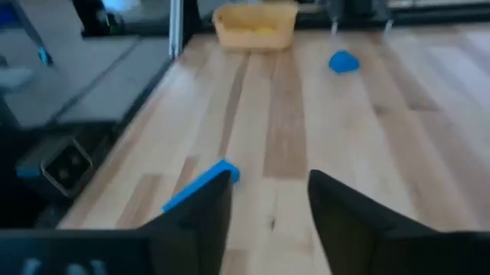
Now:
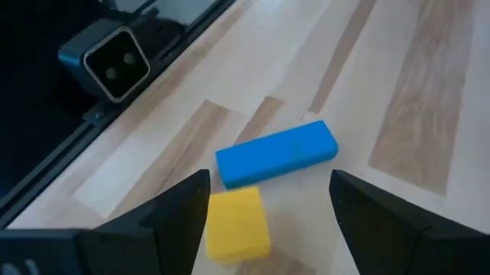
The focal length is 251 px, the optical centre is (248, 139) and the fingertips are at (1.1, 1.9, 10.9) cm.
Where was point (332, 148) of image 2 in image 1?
[236, 174]
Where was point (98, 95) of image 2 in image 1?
[51, 196]
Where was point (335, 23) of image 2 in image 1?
[222, 96]
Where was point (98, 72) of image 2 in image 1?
[54, 175]
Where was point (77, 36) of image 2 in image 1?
[33, 153]
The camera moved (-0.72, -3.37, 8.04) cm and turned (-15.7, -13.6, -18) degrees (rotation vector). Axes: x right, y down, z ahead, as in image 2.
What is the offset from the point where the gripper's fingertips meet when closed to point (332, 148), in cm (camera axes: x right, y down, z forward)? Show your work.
In image 1: (236, 174)
Lens distortion: small
Corrected for the turn = (236, 174) rotated by (15.7, 13.6, 18) degrees = (296, 110)
Disparity in y = 110 - 148 = -38 px
Pixels from centre = 110 - 139 = -29 px
Depth = (focal length × move down - pixels from centre × move ahead) / disparity = (251 × (-3.37) - (-29) × 8.04) / (-38) = (-845.87 - (-233.16)) / (-38) = -612.71 / (-38) = 16.1 cm
Right of the camera = (x - centre x) × depth / focal length = (332 - 248) × 16.1 / 251 = 5.4 cm
Down from the camera = (y - centre y) × depth / focal length = (148 - 139) × 16.1 / 251 = 0.6 cm
Offset = (right, down, depth) - fingertips = (5.4, 0.6, 16.1) - (1.1, 1.9, 10.9) = (4.3, -1.3, 5.2) cm
Would closing now pinch that exact spot? no
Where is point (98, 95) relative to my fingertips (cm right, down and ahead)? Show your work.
In image 1: (51, 196)
Lens distortion: small
Corrected for the turn = (51, 196) rotated by (15.7, 13.6, 18) degrees = (135, 78)
Disparity in x = 135 - 98 = 37 px
Pixels from centre = 135 - 248 = -113 px
Depth = (focal length × move right - pixels from centre × move ahead) / disparity = (251 × (-0.72) - (-113) × 8.04) / 37 = (-180.72 - (-908.52)) / 37 = 727.8 / 37 = 19.7 cm
Right of the camera = (x - centre x) × depth / focal length = (98 - 248) × 19.7 / 251 = -11.8 cm
Down from the camera = (y - centre y) × depth / focal length = (95 - 139) × 19.7 / 251 = -3.5 cm
Offset = (right, down, depth) - fingertips = (-11.8, -3.5, 19.7) - (1.1, 1.9, 10.9) = (-12.9, -5.4, 8.8) cm
Would closing now pinch that exact spot? no
